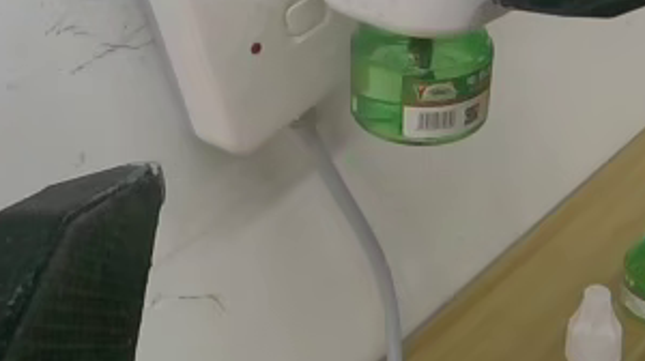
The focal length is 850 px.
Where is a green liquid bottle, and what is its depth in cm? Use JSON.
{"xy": [420, 87], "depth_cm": 24.1}
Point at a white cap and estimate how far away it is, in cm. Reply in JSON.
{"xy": [594, 331], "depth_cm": 40.7}
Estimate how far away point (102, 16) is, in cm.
25.1
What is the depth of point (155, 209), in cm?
10.0
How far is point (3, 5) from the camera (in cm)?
22.8
